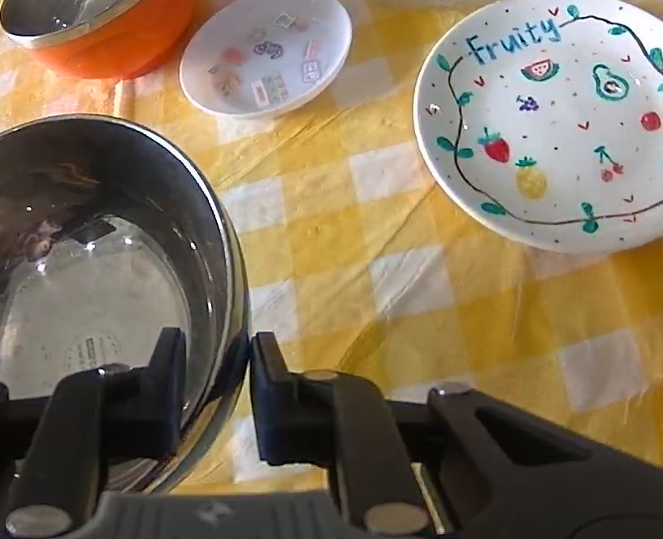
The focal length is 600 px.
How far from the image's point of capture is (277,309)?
24.5cm

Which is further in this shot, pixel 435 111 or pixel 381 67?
pixel 381 67

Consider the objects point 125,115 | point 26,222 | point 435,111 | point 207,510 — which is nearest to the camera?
point 207,510

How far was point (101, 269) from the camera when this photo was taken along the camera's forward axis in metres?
0.17

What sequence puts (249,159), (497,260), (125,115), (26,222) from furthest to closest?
(125,115) > (249,159) > (497,260) > (26,222)

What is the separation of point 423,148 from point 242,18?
14.6 centimetres

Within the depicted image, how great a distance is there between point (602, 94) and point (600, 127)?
0.02 meters

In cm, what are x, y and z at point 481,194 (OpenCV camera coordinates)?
(5.9, -2.8, 23.3)

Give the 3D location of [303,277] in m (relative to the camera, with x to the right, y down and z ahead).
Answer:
(-0.011, 0.003, 0.249)

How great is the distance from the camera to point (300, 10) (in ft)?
1.02

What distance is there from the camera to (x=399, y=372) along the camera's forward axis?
0.22m

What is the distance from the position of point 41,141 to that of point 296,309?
122mm

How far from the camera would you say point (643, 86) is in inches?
9.44

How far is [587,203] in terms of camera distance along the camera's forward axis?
0.22 metres

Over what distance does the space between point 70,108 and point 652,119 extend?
12.60 inches

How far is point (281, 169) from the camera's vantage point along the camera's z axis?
0.28 metres

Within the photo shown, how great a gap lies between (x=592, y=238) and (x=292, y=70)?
0.562 ft

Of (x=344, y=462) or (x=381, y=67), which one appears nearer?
(x=344, y=462)

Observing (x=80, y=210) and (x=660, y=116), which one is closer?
(x=80, y=210)

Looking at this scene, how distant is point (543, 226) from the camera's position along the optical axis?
221 mm

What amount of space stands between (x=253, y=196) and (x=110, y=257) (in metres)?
0.11

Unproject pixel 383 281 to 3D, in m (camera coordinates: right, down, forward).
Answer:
(0.020, 0.005, 0.239)

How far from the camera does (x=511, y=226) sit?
8.71 inches
